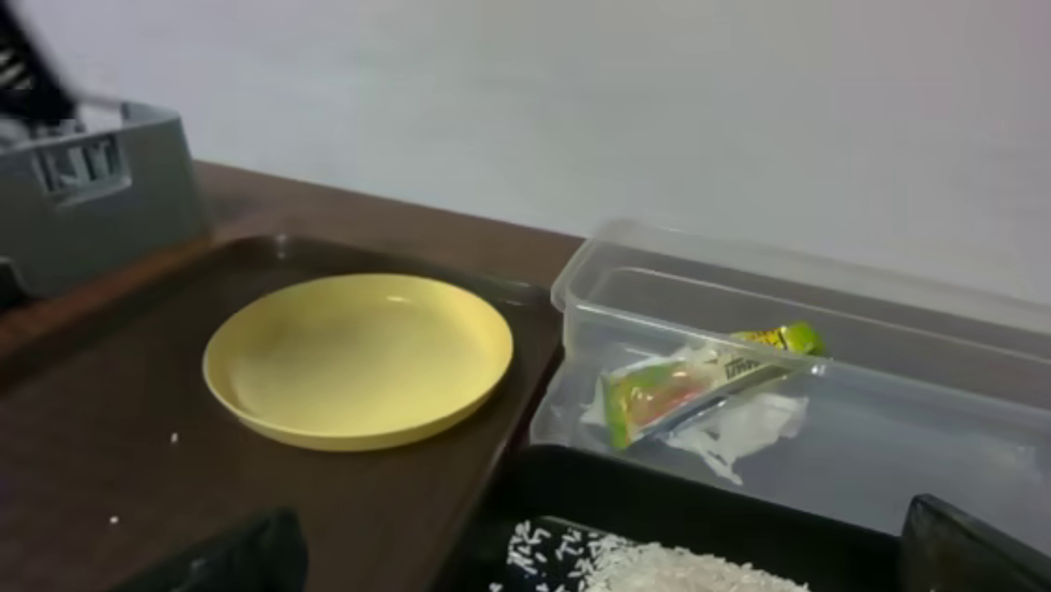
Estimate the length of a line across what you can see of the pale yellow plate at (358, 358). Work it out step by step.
True size ≈ 18.2 cm
Edges: (203, 363), (510, 363)
Apparent size = 510 - 203 = 307 px
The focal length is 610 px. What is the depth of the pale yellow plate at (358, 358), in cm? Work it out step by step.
Depth = focal length × true size / apparent size = 610 × 18.2 / 307 = 36.2 cm
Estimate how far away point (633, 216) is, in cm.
59.9
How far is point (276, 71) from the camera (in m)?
0.623
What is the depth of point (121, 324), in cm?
40.6
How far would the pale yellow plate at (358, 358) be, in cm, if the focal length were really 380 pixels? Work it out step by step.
Depth = focal length × true size / apparent size = 380 × 18.2 / 307 = 22.5 cm
